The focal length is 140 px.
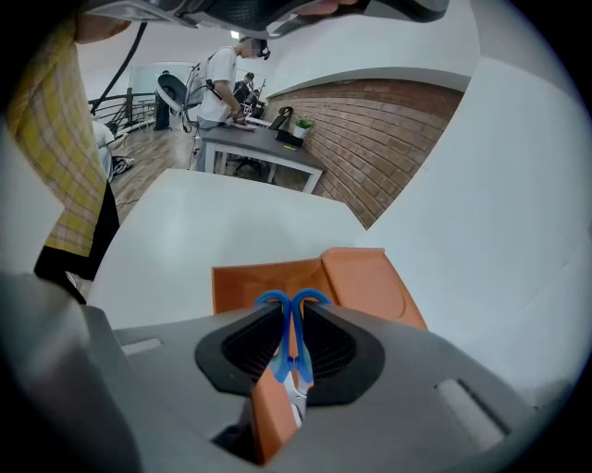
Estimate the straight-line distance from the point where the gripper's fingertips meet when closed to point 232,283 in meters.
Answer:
0.085

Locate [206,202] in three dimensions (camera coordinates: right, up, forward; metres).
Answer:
(-0.177, 0.061, 0.252)

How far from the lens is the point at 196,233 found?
7.91 inches

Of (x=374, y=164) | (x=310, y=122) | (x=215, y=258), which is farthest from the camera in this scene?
(x=310, y=122)

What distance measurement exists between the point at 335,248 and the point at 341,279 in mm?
40

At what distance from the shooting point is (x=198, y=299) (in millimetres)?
143

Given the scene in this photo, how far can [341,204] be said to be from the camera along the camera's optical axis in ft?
1.657

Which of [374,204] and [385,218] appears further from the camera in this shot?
[374,204]

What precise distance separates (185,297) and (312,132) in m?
1.448

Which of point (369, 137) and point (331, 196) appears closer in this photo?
point (369, 137)

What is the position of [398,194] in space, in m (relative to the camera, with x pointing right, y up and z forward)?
(0.444, 0.164, 0.502)

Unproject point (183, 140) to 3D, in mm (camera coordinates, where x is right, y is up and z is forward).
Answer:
(-2140, 1788, 1978)

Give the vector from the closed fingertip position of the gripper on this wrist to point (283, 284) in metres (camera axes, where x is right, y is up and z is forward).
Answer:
(-0.008, -0.022, 0.090)

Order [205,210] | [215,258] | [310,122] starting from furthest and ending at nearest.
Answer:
[310,122] > [205,210] > [215,258]

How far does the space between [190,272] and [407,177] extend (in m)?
0.736

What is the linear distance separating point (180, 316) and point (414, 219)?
1.638 feet

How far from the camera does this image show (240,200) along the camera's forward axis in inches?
11.77

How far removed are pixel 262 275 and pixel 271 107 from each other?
13.875ft

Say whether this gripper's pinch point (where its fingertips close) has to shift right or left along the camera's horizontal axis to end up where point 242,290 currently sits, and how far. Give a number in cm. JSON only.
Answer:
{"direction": "left", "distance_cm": 6.1}

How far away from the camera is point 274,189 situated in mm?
385

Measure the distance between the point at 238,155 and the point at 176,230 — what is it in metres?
2.330

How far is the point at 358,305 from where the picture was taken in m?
0.136

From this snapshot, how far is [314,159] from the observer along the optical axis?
38.66 inches

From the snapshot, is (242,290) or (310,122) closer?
(242,290)

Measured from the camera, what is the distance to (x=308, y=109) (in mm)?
1210

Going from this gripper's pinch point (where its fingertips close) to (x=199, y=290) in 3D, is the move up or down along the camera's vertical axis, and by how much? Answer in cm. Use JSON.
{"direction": "down", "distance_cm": 2.1}

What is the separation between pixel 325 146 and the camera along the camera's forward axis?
0.965 m
